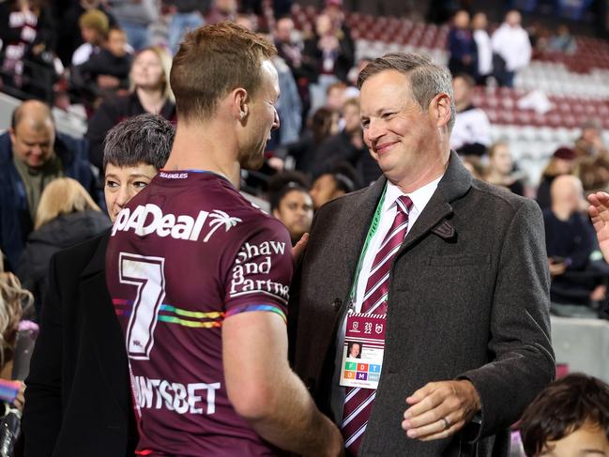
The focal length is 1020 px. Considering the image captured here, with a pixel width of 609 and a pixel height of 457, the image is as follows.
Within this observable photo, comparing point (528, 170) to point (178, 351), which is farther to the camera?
point (528, 170)

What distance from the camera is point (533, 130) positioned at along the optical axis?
16.0 meters

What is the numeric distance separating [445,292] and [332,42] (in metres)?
10.3

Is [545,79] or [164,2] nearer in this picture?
[164,2]

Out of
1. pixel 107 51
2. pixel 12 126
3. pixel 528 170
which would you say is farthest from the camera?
pixel 528 170

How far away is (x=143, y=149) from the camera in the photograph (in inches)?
114

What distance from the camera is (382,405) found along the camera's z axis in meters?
2.52

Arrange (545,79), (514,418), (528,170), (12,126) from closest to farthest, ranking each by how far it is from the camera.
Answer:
(514,418), (12,126), (528,170), (545,79)

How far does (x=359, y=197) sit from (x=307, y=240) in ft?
0.64

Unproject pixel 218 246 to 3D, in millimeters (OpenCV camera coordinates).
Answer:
(-176, 36, 2072)

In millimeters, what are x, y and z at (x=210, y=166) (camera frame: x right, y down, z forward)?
(-203, -134, 2201)

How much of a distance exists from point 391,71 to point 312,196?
4449 mm

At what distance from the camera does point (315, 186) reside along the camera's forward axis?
721cm

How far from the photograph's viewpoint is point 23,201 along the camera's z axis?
6.00 m

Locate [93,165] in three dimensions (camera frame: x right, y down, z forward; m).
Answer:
(-1.43, -0.43, 6.88)

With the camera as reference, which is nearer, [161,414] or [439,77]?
[161,414]

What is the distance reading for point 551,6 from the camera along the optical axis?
27.8m

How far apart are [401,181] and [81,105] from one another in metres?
7.79

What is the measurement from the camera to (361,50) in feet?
63.1

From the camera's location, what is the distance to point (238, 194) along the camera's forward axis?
7.15 ft

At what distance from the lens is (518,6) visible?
27047mm

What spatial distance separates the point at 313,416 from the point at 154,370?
0.35m

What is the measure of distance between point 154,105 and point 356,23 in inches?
599
